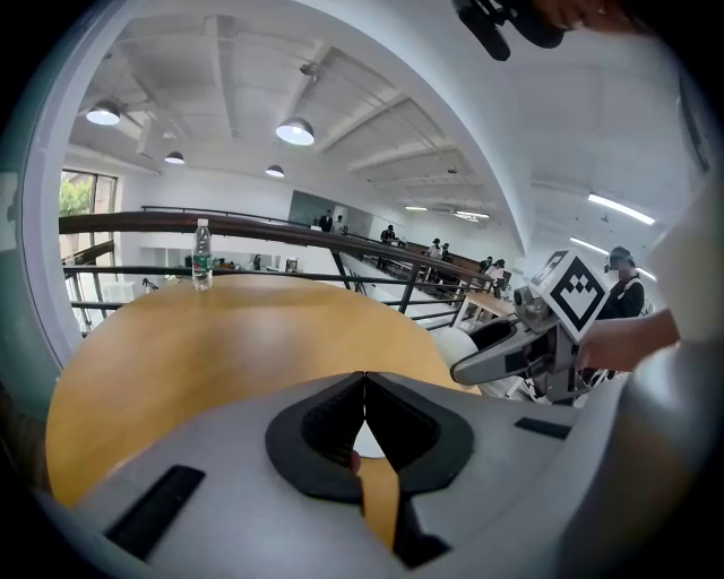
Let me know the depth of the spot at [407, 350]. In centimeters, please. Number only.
47

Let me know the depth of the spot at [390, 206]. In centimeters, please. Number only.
622

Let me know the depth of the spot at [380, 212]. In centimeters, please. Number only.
637

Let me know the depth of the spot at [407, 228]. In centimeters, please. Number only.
617

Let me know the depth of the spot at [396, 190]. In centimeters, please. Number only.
605

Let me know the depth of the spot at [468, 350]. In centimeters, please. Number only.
17

